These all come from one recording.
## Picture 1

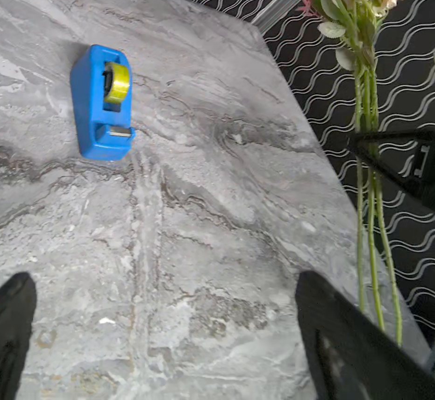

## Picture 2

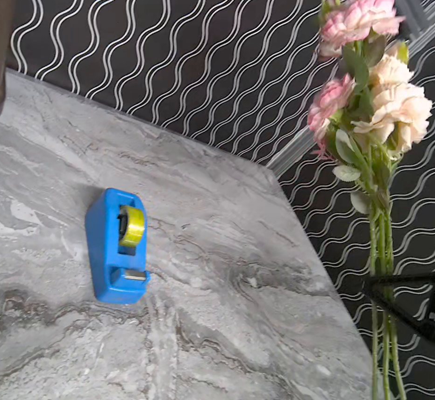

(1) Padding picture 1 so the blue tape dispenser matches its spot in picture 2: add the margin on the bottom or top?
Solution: top
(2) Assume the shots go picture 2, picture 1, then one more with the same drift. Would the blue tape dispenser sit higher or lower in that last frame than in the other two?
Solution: higher
